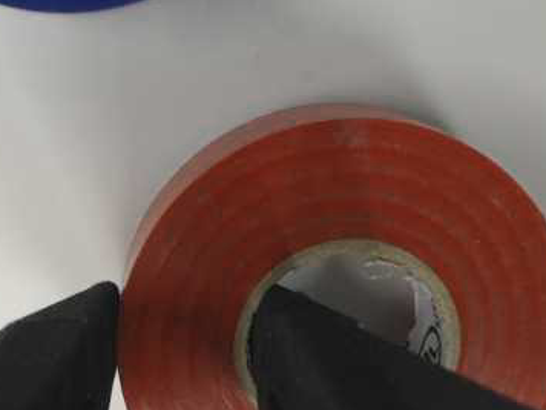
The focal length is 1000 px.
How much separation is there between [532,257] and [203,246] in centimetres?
5.0

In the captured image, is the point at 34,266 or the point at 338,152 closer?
the point at 338,152

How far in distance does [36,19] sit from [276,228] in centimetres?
5.7

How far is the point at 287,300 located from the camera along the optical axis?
14.1cm

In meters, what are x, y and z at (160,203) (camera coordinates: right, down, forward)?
(-0.018, 0.000, 0.162)

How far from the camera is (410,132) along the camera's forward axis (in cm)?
15.2

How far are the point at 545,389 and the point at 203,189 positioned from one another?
6.3 cm

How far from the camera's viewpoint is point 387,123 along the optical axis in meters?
0.151

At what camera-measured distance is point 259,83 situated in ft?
0.584

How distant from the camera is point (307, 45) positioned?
0.584ft

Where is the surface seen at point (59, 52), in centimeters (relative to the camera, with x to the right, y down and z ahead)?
(-3.7, -2.6, 17.1)

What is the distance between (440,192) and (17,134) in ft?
0.240

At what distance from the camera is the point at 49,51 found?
171 mm

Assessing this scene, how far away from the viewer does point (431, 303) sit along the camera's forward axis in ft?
0.519

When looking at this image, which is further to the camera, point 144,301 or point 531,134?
point 531,134

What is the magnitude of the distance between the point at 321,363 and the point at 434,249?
0.048 meters

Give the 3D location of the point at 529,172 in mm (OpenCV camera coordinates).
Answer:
(47, -6, 190)

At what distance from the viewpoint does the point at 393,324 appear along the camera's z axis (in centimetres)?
17.1

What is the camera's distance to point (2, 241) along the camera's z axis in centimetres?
17.7

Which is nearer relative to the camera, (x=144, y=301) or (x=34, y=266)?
(x=144, y=301)

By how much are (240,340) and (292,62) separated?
53 mm
